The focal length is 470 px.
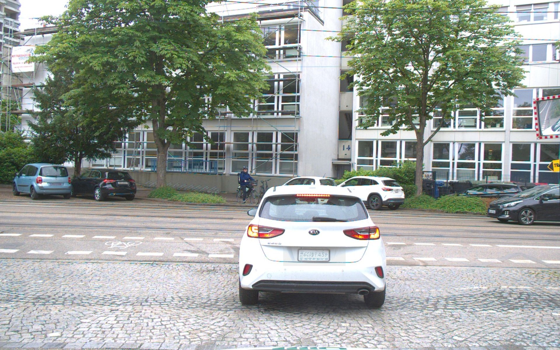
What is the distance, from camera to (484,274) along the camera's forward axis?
8390 millimetres

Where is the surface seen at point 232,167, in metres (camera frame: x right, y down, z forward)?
(-3.69, -0.31, 33.25)

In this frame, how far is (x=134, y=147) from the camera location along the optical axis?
124ft

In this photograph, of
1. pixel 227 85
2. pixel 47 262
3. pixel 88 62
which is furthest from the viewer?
pixel 227 85

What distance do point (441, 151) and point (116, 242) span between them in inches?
1383

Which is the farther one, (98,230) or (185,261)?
(98,230)

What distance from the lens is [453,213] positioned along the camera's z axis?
22.0 metres

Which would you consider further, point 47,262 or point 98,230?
point 98,230

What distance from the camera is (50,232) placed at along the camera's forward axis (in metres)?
11.5

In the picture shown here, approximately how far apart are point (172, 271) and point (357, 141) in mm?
30251

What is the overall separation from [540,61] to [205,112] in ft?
78.7

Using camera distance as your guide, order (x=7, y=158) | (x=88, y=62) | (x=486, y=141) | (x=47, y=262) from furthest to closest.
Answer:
1. (x=486, y=141)
2. (x=7, y=158)
3. (x=88, y=62)
4. (x=47, y=262)

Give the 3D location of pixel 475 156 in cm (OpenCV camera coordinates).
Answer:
(1426, -109, 3511)

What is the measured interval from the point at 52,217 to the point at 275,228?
1148cm

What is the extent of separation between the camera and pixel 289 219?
5.39 meters

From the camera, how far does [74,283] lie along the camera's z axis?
270 inches

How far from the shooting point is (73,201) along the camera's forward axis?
68.9 ft

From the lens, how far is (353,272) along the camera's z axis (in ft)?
17.0

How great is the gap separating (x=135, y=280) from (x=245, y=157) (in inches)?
1112

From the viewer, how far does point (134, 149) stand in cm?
3664

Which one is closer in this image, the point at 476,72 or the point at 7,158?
the point at 476,72

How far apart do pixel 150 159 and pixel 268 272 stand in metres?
36.2

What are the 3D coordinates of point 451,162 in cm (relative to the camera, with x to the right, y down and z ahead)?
(1272, -74, 3576)
